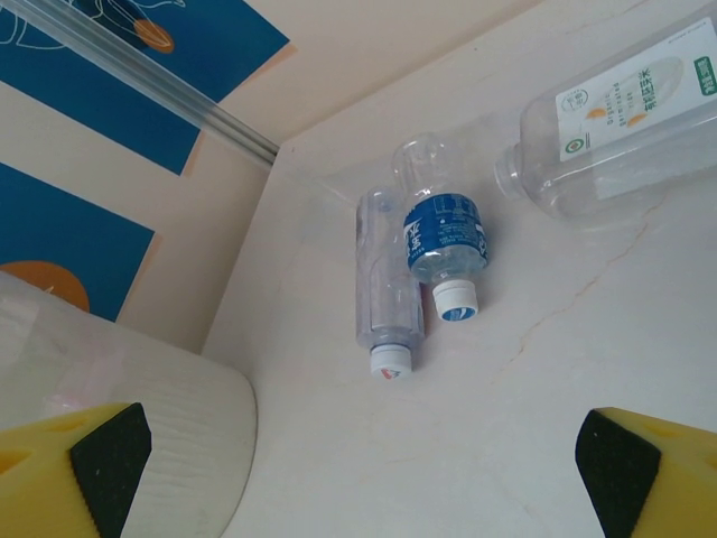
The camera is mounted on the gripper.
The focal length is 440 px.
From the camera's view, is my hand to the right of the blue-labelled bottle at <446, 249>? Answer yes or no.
No.
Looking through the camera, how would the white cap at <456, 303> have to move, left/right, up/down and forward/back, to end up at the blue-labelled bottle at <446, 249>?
Left: 0.6 cm, then up: 3.9 cm, then forward: 0.8 cm.
